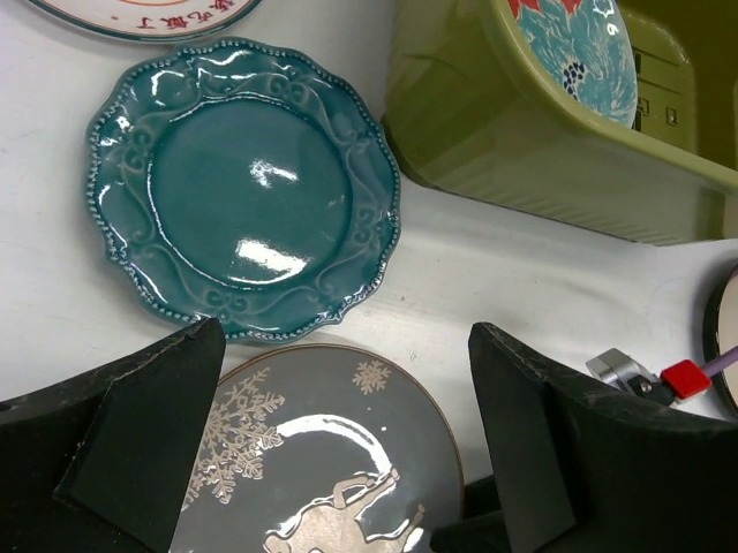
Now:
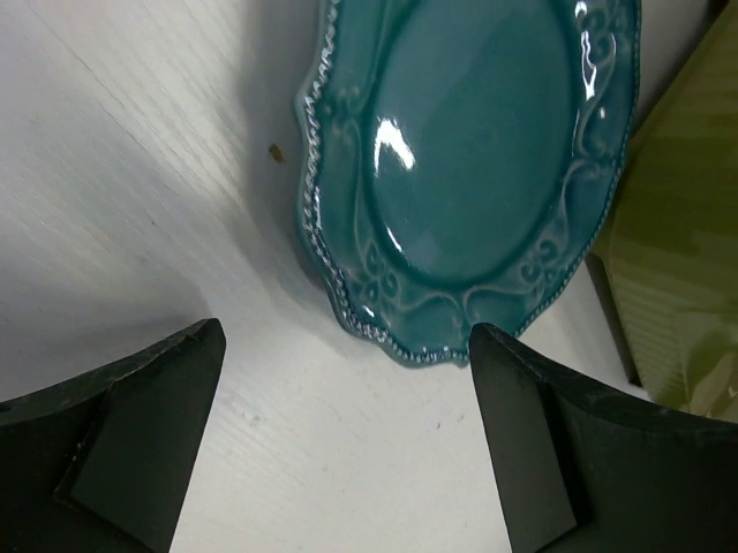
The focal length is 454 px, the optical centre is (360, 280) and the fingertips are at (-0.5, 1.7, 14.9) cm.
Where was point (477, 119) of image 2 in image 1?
[241, 186]
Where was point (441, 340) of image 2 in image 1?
[304, 315]
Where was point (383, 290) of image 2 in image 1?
[233, 310]
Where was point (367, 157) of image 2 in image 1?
[177, 253]
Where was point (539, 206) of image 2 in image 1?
[342, 194]
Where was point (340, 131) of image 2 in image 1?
[140, 255]
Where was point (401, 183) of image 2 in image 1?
[212, 250]
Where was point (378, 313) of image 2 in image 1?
[234, 324]
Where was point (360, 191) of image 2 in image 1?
[181, 271]
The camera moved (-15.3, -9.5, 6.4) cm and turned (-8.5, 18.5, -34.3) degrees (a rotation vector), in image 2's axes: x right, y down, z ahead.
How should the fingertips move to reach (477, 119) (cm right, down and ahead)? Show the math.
In image 1: (241, 186)
Lens distortion: small
With the camera's turn undone = (241, 186) rotated by (8.5, -18.5, 34.3) degrees = (177, -10)
Parallax in x = 177 - 477 = -300 px
Pixels from centre = 177 - 360 = -183 px
Depth = (focal length · move right - pixels from centre · move ahead) / parallax = (454 · (-15.3) - (-183) · 6.4) / (-300) = (-6946.2 - (-1171.2)) / (-300) = -5775 / (-300) = 19.2 cm
Right of the camera = (x - centre x) · depth / focal length = (477 - 360) · 19.2 / 454 = 4.9 cm
Down from the camera = (y - centre y) · depth / focal length = (119 - 280) · 19.2 / 454 = -6.8 cm
From the fingertips = (right, down, depth) - fingertips = (4.9, -6.8, 19.2) - (-0.5, 1.7, 14.9) = (5.4, -8.5, 4.3) cm
Between the fingers? no
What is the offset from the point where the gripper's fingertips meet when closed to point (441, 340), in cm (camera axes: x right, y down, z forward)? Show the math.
In image 1: (304, 315)
Lens distortion: small
With the camera's turn undone = (304, 315) rotated by (8.5, -18.5, 34.3) degrees = (161, 163)
Parallax in x = 161 - 441 = -280 px
Pixels from centre = 161 - 360 = -199 px
Depth = (focal length · move right - pixels from centre · move ahead) / parallax = (454 · (-15.3) - (-199) · 6.4) / (-280) = (-6946.2 - (-1273.6)) / (-280) = -5672.6 / (-280) = 20.3 cm
Right of the camera = (x - centre x) · depth / focal length = (441 - 360) · 20.3 / 454 = 3.6 cm
Down from the camera = (y - centre y) · depth / focal length = (340 - 280) · 20.3 / 454 = 2.7 cm
From the fingertips = (right, down, depth) - fingertips = (3.6, 2.7, 20.3) - (-0.5, 1.7, 14.9) = (4.1, 1.0, 5.4) cm
Between the fingers? no
